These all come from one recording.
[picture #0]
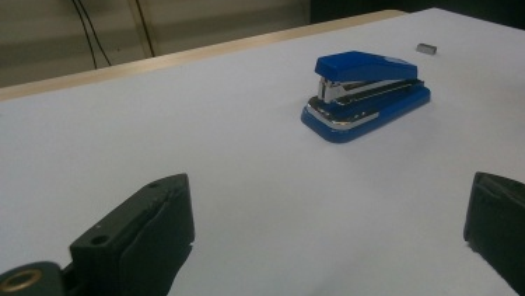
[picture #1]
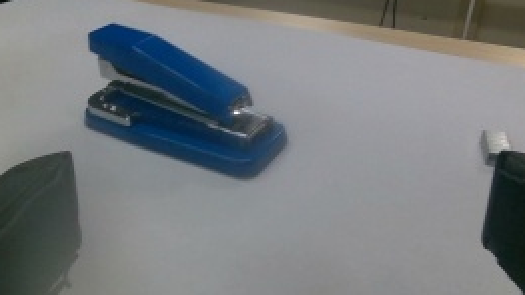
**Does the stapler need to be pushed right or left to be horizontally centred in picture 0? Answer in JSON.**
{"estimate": "left"}

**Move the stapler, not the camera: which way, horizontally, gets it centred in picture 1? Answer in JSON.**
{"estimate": "right"}

